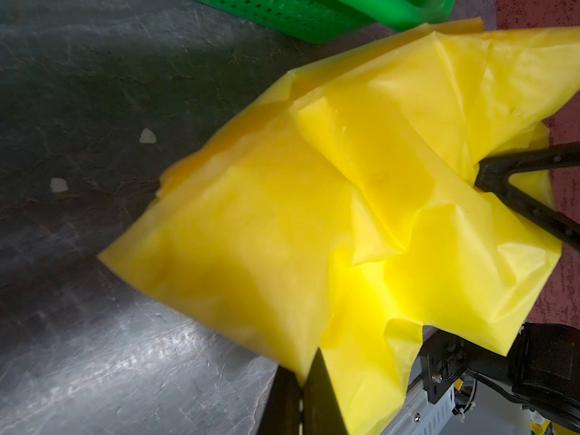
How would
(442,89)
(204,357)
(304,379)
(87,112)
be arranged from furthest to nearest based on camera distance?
(204,357), (87,112), (442,89), (304,379)

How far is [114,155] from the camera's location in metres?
0.15

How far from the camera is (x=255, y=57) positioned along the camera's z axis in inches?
7.70

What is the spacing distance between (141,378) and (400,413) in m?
0.28

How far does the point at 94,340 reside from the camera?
5.71 inches

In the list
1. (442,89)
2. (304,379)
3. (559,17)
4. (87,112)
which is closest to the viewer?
(304,379)

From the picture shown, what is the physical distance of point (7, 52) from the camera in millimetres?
126

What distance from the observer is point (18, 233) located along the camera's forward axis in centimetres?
12.9

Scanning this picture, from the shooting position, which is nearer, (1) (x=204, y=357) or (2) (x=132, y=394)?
(2) (x=132, y=394)

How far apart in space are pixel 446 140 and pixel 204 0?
0.543ft

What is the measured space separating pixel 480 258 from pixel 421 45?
9.9 centimetres

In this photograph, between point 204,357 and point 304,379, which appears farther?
point 204,357

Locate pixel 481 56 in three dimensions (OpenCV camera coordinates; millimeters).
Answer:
(92, -72, 119)

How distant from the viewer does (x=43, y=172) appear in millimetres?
133

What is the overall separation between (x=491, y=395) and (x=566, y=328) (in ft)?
0.79

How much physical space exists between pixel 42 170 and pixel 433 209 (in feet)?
0.62

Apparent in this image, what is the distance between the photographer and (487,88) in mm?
127

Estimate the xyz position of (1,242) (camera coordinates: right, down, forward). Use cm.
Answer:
(-13.2, 1.1, 12.6)

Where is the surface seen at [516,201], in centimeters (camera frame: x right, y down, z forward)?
(12.4, -0.8, 13.7)

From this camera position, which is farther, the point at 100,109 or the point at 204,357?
the point at 204,357

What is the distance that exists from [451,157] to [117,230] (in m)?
0.18

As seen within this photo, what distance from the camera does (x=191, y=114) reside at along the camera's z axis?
0.17 meters

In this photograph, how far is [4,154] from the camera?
126mm
